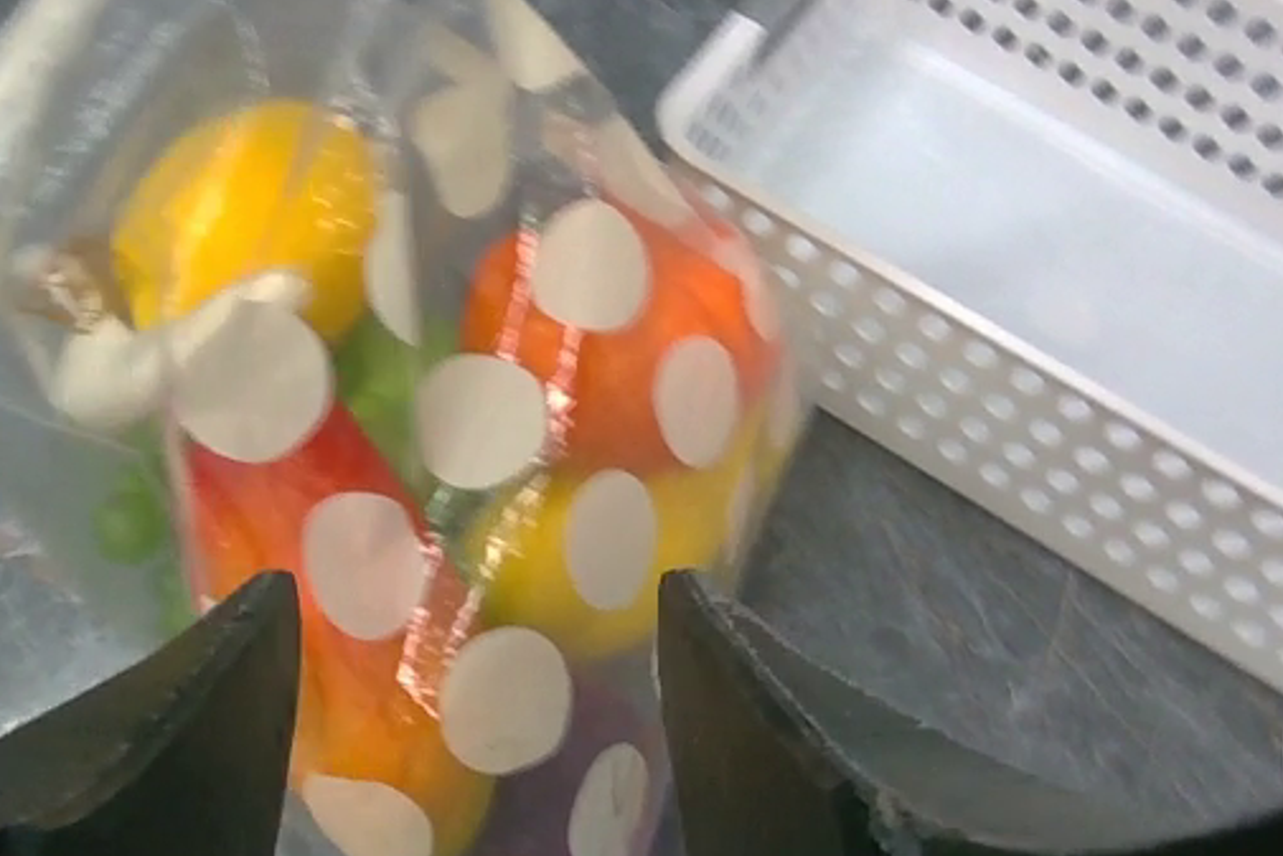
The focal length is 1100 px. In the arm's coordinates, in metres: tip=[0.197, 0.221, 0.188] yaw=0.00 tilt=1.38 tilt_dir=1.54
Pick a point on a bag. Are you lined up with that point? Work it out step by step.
Bag: pixel (341, 323)
Going straight down, the gripper lands at: (436, 732)
Gap right in the image ≈ -0.023 m
Gap up in the image ≈ 0.073 m
Image right, in the arm's axes = (cos(yaw), sin(yaw)) = (cos(0.00), sin(0.00)) = (1.000, 0.000)
Image up, in the arm's axes = (-sin(yaw), cos(yaw)) = (0.000, 1.000)
Move = gap right · image right + gap up · image up = -0.023 · (1.000, 0.000) + 0.073 · (0.000, 1.000) = (-0.023, 0.073) m
Goal = tip + move = (0.197, 0.221) + (-0.023, 0.073) = (0.174, 0.294) m
Distance to move = √((-0.023)² + 0.073²) = 0.077 m
Lined up (within 0.02 m)? 0.077 ≥ 0.02, so no
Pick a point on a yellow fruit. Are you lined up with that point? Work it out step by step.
Yellow fruit: pixel (245, 209)
Going straight down, the gripper lands at: (436, 732)
Gap right in the image ≈ -0.044 m
Gap up in the image ≈ 0.095 m
Image right, in the arm's axes = (cos(yaw), sin(yaw)) = (cos(0.00), sin(0.00)) = (1.000, 0.000)
Image up, in the arm's axes = (-sin(yaw), cos(yaw)) = (0.000, 1.000)
Move = gap right · image right + gap up · image up = -0.044 · (1.000, 0.000) + 0.095 · (0.000, 1.000) = (-0.044, 0.095) m
Goal = tip + move = (0.197, 0.221) + (-0.044, 0.095) = (0.153, 0.316) m
Distance to move = √((-0.044)² + 0.095²) = 0.105 m
Lined up (within 0.02 m)? 0.105 ≥ 0.02, so no
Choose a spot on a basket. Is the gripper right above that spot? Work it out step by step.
Basket: pixel (1157, 232)
Going straight down, the gripper lands at: (436, 732)
Gap right in the image ≈ 0.288 m
Gap up in the image ≈ 0.229 m
Image right, in the arm's axes = (cos(yaw), sin(yaw)) = (cos(0.00), sin(0.00)) = (1.000, 0.000)
Image up, in the arm's axes = (-sin(yaw), cos(yaw)) = (0.000, 1.000)
Move = gap right · image right + gap up · image up = 0.288 · (1.000, 0.000) + 0.229 · (0.000, 1.000) = (0.288, 0.229) m
Goal = tip + move = (0.197, 0.221) + (0.288, 0.229) = (0.485, 0.450) m
Distance to move = √(0.288² + 0.229²) = 0.368 m
Lined up (within 0.02 m)? 0.368 ≥ 0.02, so no
